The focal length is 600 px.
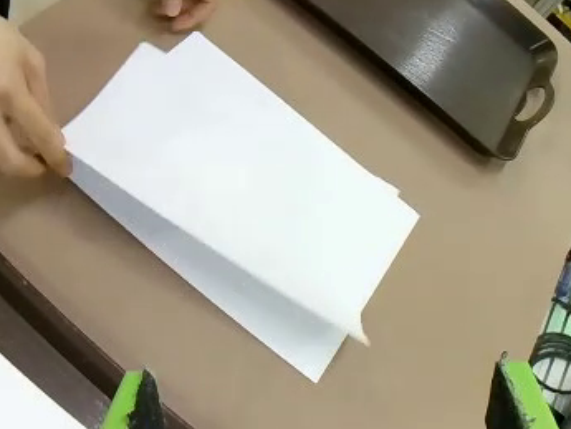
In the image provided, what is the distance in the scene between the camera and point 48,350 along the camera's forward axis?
1.341ft

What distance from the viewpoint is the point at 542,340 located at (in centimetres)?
77.0

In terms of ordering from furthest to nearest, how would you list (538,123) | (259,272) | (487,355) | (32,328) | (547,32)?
(547,32) > (538,123) > (487,355) > (259,272) > (32,328)

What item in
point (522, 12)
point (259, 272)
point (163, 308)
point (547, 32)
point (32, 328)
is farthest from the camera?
point (547, 32)

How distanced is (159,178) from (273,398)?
0.207 meters

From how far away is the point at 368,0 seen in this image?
0.704 m

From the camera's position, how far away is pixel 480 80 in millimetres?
721

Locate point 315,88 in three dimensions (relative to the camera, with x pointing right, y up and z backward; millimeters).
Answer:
(31, 131, -615)

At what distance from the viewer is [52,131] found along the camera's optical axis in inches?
15.89

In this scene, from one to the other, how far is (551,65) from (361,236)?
43.5cm

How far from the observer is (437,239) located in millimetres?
592

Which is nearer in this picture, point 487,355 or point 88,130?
point 88,130

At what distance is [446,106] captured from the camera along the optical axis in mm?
670

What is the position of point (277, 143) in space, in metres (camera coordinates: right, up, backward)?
(-0.008, 0.068, -0.567)

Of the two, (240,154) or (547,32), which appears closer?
(240,154)

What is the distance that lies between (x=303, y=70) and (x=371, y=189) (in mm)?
148

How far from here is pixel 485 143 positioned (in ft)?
2.084

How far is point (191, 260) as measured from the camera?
0.487 meters

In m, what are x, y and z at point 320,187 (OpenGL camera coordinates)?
(0.033, 0.025, -0.565)

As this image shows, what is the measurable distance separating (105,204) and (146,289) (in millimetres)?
78

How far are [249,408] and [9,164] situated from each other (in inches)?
10.07

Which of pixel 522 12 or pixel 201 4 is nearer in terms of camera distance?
pixel 201 4

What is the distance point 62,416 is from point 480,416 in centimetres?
37.0
